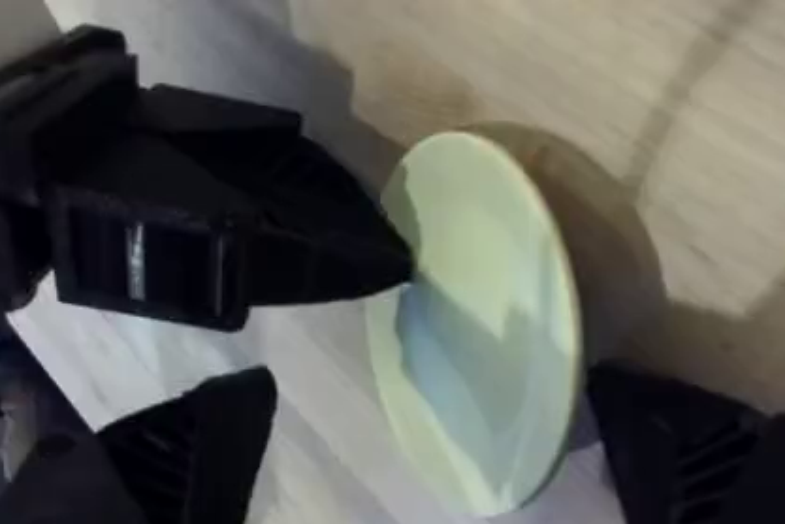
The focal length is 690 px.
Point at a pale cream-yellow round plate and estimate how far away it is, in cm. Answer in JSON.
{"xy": [475, 330], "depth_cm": 21.0}
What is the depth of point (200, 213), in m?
0.179
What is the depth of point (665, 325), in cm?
19.1
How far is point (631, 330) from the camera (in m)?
0.199
